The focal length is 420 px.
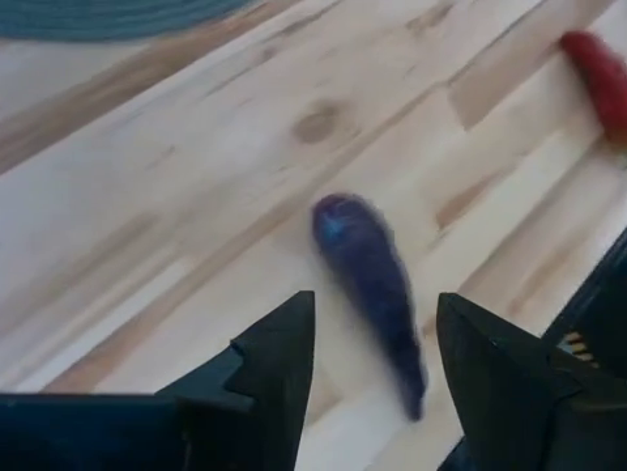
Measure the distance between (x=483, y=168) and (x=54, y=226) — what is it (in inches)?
11.03

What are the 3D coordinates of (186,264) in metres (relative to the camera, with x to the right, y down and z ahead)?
(-0.069, 0.016, 0.235)

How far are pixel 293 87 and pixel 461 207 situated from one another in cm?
15.0

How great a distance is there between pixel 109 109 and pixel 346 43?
0.146m

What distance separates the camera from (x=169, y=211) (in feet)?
0.759

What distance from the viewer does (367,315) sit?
0.242m

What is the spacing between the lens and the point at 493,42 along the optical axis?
31.8 cm

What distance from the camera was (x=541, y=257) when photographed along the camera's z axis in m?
0.344

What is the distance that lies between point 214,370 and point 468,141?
11.49 inches

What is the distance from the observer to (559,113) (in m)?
0.349

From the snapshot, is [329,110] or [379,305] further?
[329,110]

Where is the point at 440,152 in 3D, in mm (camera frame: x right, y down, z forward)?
(92, -60, 301)

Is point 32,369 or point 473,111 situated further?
point 473,111

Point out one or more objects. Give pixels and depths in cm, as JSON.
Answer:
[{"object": "purple pod", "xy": [371, 292], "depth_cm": 23.8}]

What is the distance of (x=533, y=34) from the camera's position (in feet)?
1.099

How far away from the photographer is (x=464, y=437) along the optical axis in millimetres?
316

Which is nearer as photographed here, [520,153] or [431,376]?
[431,376]

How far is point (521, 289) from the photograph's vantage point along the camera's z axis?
335mm
